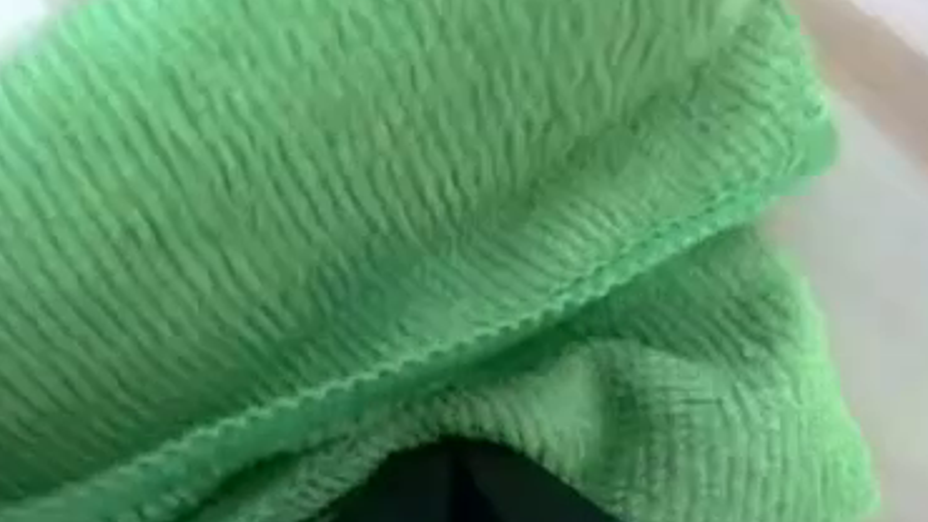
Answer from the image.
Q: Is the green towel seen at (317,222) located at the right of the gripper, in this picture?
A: no
